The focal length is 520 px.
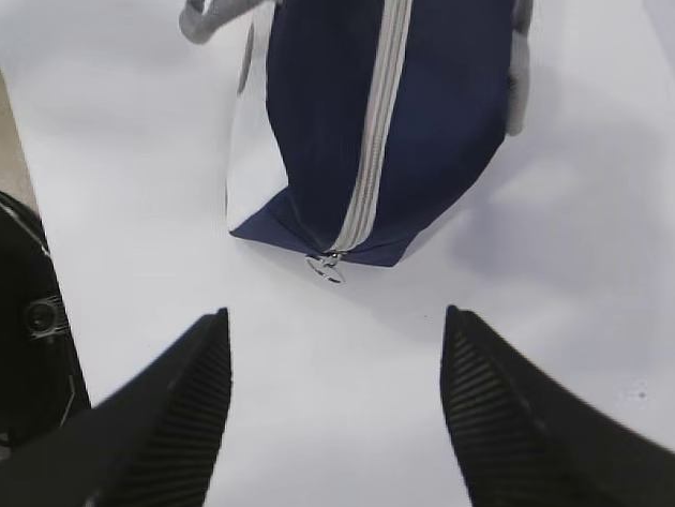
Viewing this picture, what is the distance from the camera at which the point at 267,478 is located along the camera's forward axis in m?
0.383

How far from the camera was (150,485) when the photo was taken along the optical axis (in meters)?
0.073

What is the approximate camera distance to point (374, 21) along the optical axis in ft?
0.714

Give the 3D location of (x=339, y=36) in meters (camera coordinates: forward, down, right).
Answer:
(0.221, -0.092, 0.001)

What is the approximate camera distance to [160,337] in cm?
38.4

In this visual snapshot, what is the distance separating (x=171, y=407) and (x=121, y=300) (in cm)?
32.7

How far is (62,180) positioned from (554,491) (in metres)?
0.401

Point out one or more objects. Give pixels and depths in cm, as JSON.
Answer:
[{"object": "bag", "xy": [371, 116], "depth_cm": 23.3}]

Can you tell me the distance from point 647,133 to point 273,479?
1.549ft

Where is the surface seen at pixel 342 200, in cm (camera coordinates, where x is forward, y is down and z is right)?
(26.2, -2.6, 0.2)

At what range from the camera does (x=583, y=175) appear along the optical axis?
1.630 feet

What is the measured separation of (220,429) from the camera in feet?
0.370

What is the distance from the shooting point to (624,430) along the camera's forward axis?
0.246 ft

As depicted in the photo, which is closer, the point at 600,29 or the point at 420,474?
the point at 420,474

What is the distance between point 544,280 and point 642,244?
115mm

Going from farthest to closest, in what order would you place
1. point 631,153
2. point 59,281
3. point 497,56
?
point 631,153, point 59,281, point 497,56

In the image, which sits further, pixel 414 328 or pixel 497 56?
pixel 414 328

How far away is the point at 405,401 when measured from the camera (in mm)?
415
